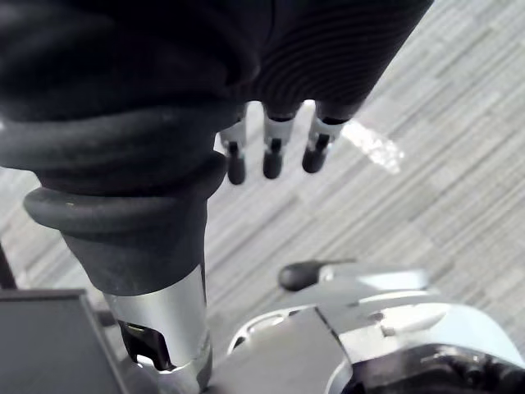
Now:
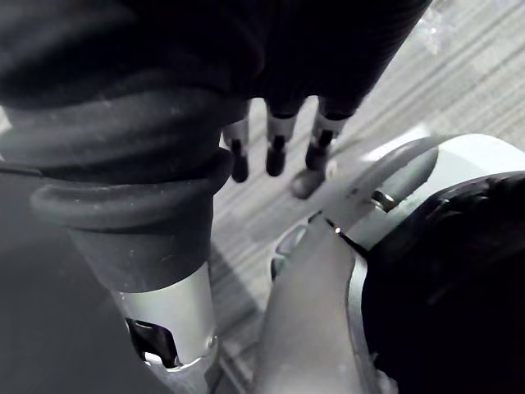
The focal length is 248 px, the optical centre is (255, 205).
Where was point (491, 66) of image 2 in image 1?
[449, 182]
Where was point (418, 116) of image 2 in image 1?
[387, 227]
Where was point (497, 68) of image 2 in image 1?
[455, 183]
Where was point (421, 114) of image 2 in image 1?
[390, 225]
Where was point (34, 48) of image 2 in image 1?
on the gripper
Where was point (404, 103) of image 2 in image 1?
[374, 213]
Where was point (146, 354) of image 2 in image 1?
on the gripper
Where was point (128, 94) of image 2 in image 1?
on the gripper
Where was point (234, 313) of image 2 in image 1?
out of view
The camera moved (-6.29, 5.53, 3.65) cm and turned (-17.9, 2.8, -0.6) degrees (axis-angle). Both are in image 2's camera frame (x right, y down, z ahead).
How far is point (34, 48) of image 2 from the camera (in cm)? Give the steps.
Match in image 1: it moves with the camera, so can't triangulate
Depth by eye ~ 3.1 cm
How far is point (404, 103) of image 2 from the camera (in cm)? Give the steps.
Match in image 1: (374, 213)
Lens distortion: small
Corrected for the turn = (374, 213) rotated by (17.9, -2.8, 0.6) degrees = (364, 136)
Disparity in x = 364 - 404 = -40 px
Pixels from centre = 364 - 255 = 109 px
Depth = (focal length * move right - pixels from centre * move ahead) / disparity = (248 * (-6.29) - 109 * 3.65) / (-40) = (-1559.92 - 397.85) / (-40) = -1957.77 / (-40) = 48.9 cm
